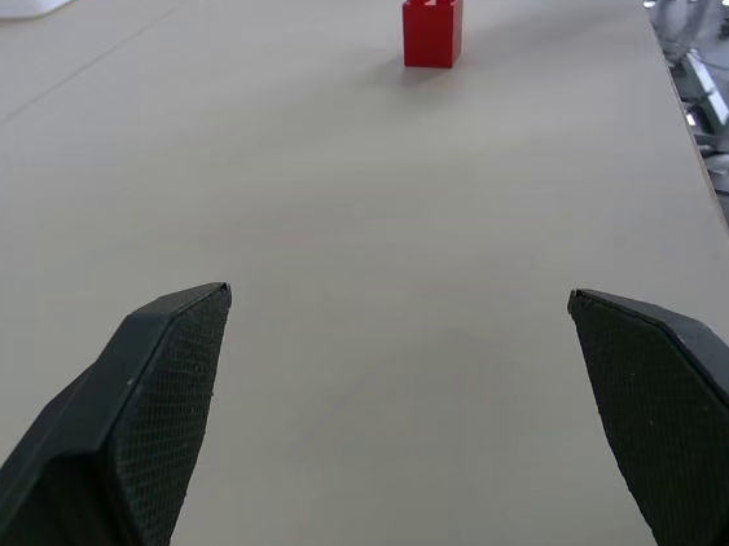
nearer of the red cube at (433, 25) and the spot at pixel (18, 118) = red cube at (433, 25)
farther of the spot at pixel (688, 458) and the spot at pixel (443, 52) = spot at pixel (443, 52)
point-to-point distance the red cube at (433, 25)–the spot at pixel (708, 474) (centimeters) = 30.3
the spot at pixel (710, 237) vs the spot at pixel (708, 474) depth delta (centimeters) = 12.6
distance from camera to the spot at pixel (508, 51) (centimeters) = 33.0
